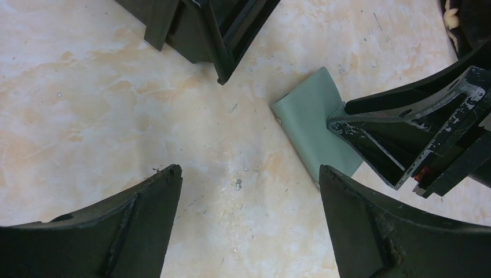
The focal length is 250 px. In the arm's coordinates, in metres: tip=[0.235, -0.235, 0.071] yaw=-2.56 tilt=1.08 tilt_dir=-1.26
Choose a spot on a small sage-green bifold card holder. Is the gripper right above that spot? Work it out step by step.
Small sage-green bifold card holder: pixel (304, 109)
Spot straight below the gripper: (216, 172)
Offset right in the picture ≈ 0.075 m
Offset up in the picture ≈ 0.056 m
Picture right, in the arm's axes = (cos(yaw), sin(yaw)) = (cos(-2.56), sin(-2.56)) = (-0.836, -0.549)
Picture up, in the arm's axes = (-sin(yaw), cos(yaw)) = (0.549, -0.836)
Move = offset right * picture right + offset up * picture up = 0.075 * (-0.836, -0.549) + 0.056 * (0.549, -0.836) = (-0.032, -0.088) m
Target = tip + move = (0.235, -0.235) + (-0.032, -0.088) = (0.203, -0.323) m
Length of the move = sqrt((-0.032)^2 + (-0.088)^2) = 0.094 m
Lined up (within 0.02 m)? 0.094 >= 0.02, so no
